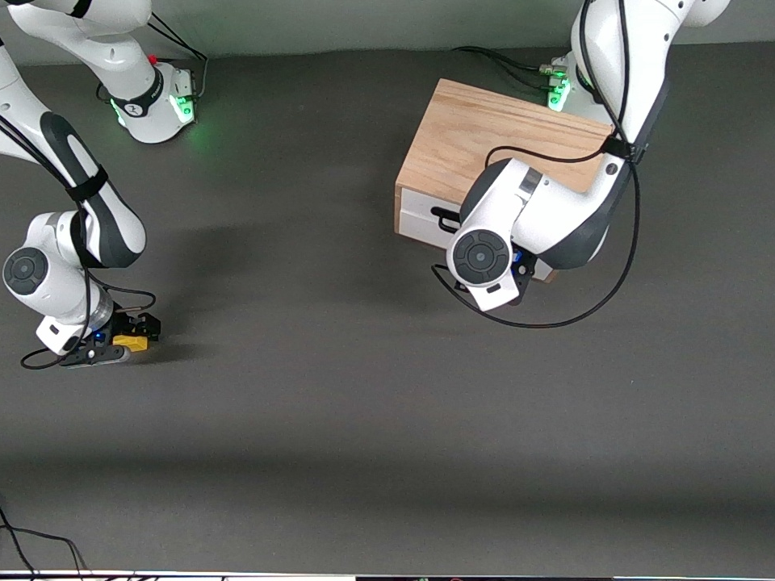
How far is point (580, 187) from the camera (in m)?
0.939
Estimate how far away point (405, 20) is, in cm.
126.2
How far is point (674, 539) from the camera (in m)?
0.923
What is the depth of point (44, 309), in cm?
78.9
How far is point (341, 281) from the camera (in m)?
1.125
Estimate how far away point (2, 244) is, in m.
1.192
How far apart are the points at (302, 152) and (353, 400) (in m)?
0.591
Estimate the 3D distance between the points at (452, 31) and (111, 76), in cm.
79.6
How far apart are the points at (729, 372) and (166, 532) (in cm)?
110.9
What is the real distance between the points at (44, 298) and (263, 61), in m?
0.854
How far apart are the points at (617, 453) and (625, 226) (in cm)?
48.0
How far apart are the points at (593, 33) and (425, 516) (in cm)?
80.4
